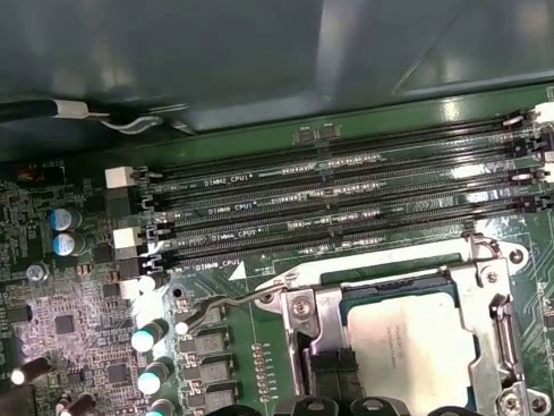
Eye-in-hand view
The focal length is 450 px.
Please identify which of the socket at (502, 313) and the spot at (340, 50) is nearest the camera.
Answer:
spot at (340, 50)
What depth does the camera see the cpu at (410, 350) at in inches?
Answer:
6.2
The cpu at (410, 350) to the socket at (502, 313), how far in inches?
Answer:
1.4
Camera-to-spot at (255, 39) range in inches?
Answer:
3.8
